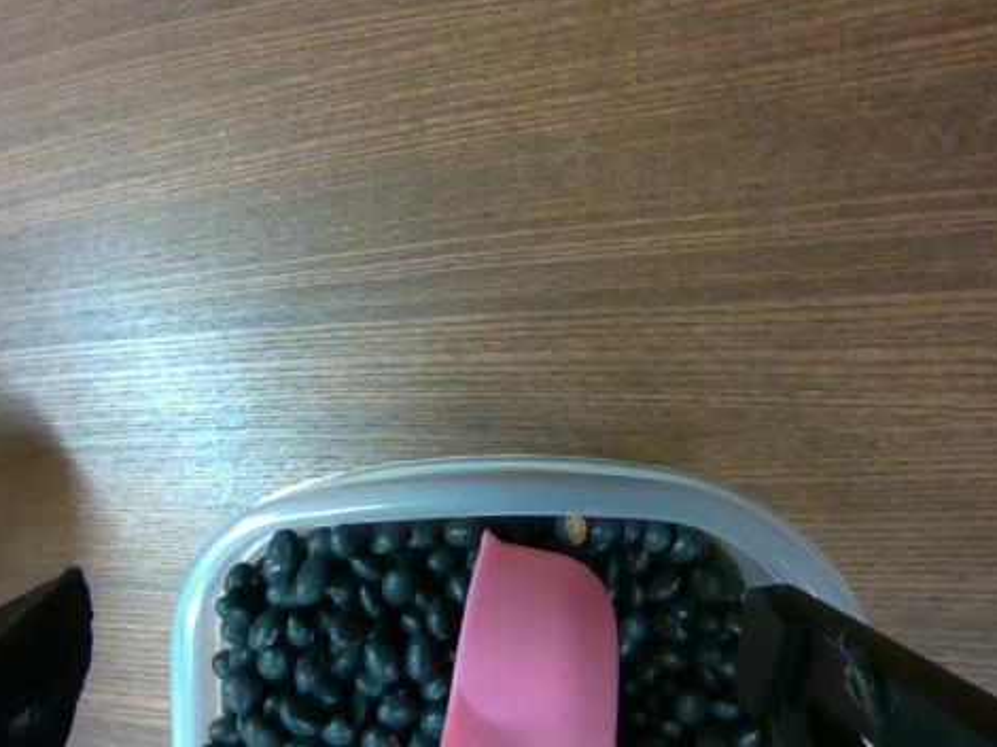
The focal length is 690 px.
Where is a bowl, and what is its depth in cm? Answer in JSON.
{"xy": [529, 484], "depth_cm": 15.3}
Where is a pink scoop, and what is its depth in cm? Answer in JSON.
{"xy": [533, 680], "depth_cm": 14.2}
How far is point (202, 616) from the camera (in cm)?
17.7
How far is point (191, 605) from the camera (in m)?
0.177
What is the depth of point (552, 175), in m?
0.230
